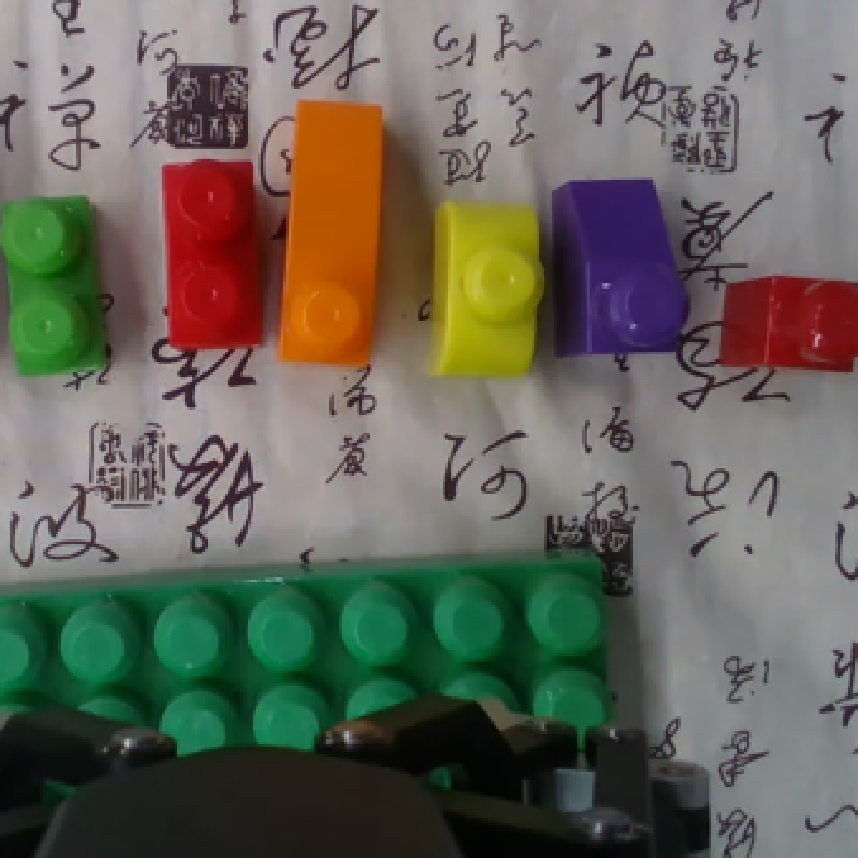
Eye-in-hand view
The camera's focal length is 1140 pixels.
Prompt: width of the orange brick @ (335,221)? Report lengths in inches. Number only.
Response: 1.2

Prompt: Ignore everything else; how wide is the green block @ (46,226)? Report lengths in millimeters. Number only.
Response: 31

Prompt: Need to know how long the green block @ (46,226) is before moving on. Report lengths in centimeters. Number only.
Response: 6.0

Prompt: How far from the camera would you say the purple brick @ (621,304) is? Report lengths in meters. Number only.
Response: 0.371

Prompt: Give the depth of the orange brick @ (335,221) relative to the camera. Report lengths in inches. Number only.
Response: 15.3

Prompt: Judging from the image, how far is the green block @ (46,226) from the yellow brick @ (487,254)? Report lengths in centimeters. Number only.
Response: 14.7

